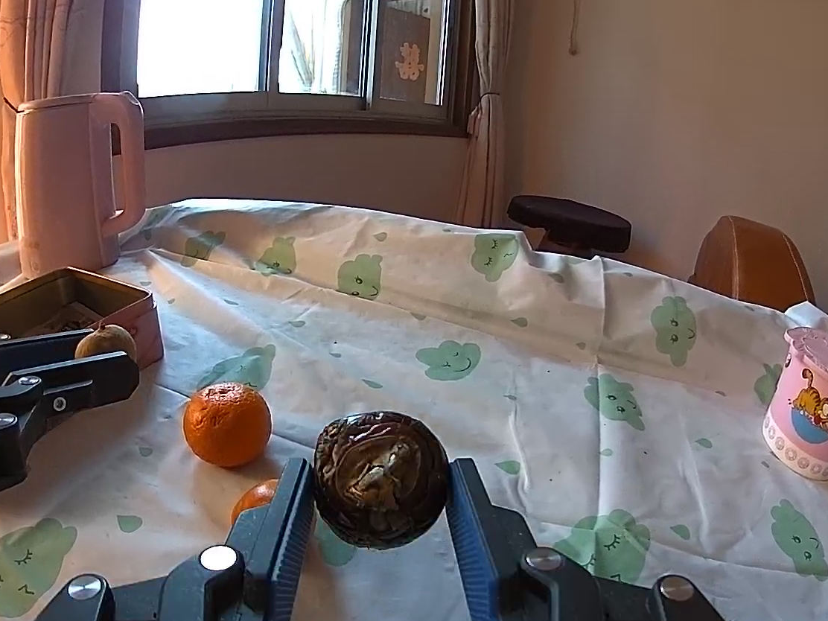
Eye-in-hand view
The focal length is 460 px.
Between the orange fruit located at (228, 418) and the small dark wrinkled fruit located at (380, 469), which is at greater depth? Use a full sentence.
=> Of the orange fruit located at (228, 418) and the small dark wrinkled fruit located at (380, 469), the one sitting further away is the orange fruit.
